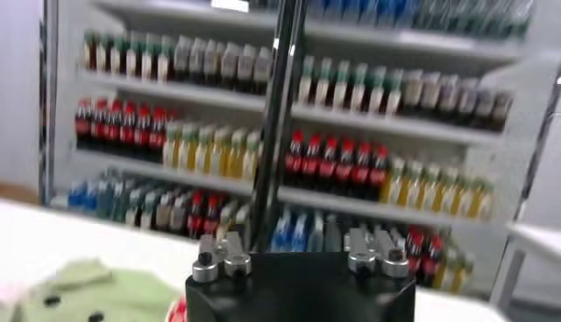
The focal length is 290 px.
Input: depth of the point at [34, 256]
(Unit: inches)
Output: 14.5 inches.
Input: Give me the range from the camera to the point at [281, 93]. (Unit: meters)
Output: 1.083 meters.
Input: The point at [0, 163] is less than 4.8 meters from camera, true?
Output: Yes.
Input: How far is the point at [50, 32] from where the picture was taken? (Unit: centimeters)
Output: 117.3 centimeters.
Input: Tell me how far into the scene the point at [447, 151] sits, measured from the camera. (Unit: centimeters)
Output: 115.8 centimeters.
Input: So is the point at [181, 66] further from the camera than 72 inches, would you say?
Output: No.
